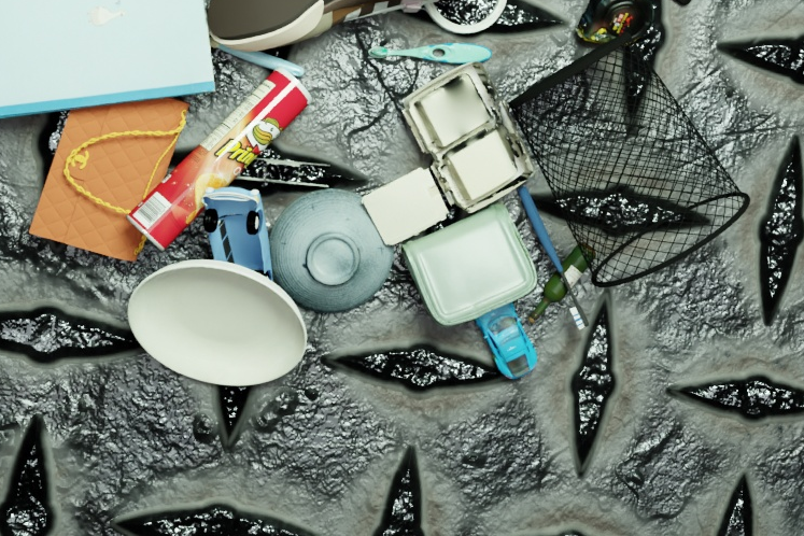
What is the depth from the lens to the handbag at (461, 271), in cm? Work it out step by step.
Edge pixels: (418, 288), (524, 243)
Real size across the line of sight ≈ 12.5 cm
Size in pixels = √((524 − 418)² + (288 − 243)²) = 115 px
Focal length ≈ 990 px
Distance = focal length × real size / size in pixels = 990 × 12.5 / 115 = 107.6 cm
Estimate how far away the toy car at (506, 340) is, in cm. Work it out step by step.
Edge pixels: (493, 309), (524, 375)
Real size across the line of sight ≈ 8.0 cm
Size in pixels = √((524 − 493)² + (375 − 309)²) = 73 px
Distance = focal length × real size / size in pixels = 990 × 8.0 / 73 = 108.5 cm
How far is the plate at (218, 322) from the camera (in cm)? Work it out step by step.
Edge pixels: (129, 301), (307, 345)
Real size across the line of sight ≈ 18.8 cm
Size in pixels = √((307 − 129)² + (345 − 301)²) = 183 px
Distance = focal length × real size / size in pixels = 990 × 18.8 / 183 = 101.7 cm
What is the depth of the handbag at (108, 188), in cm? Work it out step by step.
Edge pixels: (161, 98), (107, 257)
Real size across the line of sight ≈ 17.1 cm
Size in pixels = √((161 − 107)² + (257 − 98)²) = 168 px
Distance = focal length × real size / size in pixels = 990 × 17.1 / 168 = 100.8 cm
